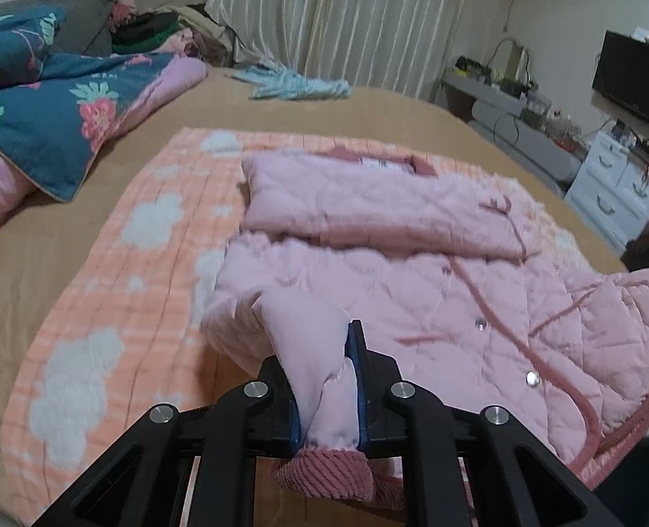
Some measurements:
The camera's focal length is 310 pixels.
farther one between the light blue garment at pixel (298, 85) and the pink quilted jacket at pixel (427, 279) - the light blue garment
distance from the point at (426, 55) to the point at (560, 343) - 292 cm
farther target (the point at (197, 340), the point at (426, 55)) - the point at (426, 55)
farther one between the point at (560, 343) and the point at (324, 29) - the point at (324, 29)
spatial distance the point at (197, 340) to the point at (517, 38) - 323 cm
